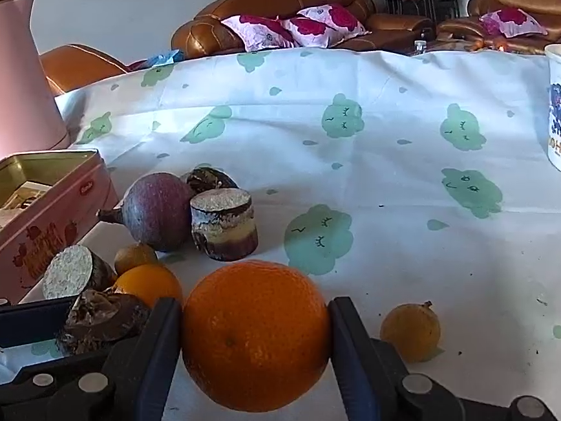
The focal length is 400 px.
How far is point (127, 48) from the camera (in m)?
2.520
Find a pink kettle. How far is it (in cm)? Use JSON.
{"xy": [8, 113], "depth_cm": 40.8}
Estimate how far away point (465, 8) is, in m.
3.359
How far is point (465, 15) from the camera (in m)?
3.402
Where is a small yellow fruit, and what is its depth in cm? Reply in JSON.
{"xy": [410, 329], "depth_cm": 14.9}
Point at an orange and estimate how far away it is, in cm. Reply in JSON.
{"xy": [255, 320], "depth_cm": 10.1}
